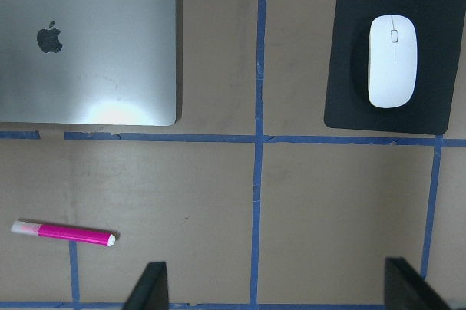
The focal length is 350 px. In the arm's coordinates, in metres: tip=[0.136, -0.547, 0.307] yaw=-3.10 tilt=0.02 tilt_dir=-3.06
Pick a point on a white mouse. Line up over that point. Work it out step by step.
White mouse: pixel (393, 52)
Where the gripper would land: (253, 161)
Offset right in the picture ≈ 0.168 m
Offset up in the picture ≈ 0.134 m
Picture right, in the arm's axes = (cos(yaw), sin(yaw)) = (cos(-3.10), sin(-3.10)) = (-0.999, -0.042)
Picture up, in the arm's axes = (-sin(yaw), cos(yaw)) = (0.042, -0.999)
Move = offset right · picture right + offset up · picture up = 0.168 · (-0.999, -0.042) + 0.134 · (0.042, -0.999) = (-0.162, -0.141) m
Target = tip + move = (0.136, -0.547) + (-0.162, -0.141) = (-0.026, -0.688) m
Distance to move = √((-0.162)² + (-0.141)²) = 0.215 m
Lined up to begin with (within 0.02 m)? 0.215 ≥ 0.02, so no
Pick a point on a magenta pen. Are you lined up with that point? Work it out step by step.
Magenta pen: pixel (51, 231)
Where the gripper would land: (253, 161)
Offset right in the picture ≈ -0.268 m
Offset up in the picture ≈ -0.087 m
Picture right, in the arm's axes = (cos(yaw), sin(yaw)) = (cos(-3.10), sin(-3.10)) = (-0.999, -0.042)
Picture up, in the arm's axes = (-sin(yaw), cos(yaw)) = (0.042, -0.999)
Move = offset right · picture right + offset up · picture up = -0.268 · (-0.999, -0.042) + (-0.087) · (0.042, -0.999) = (0.264, 0.098) m
Target = tip + move = (0.136, -0.547) + (0.264, 0.098) = (0.400, -0.449) m
Distance to move = √(0.264² + 0.098²) = 0.282 m
Lined up (within 0.02 m)? 0.282 ≥ 0.02, so no
